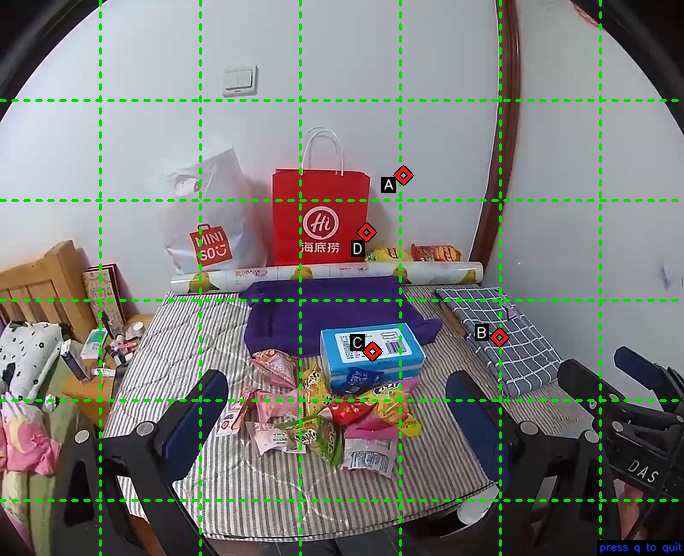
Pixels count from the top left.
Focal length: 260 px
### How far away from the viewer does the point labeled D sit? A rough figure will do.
78 centimetres

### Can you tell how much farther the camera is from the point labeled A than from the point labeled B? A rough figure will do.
20 centimetres

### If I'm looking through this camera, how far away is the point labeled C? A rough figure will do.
40 centimetres

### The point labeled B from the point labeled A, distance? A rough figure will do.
51 centimetres

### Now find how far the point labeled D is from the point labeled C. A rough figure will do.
47 centimetres

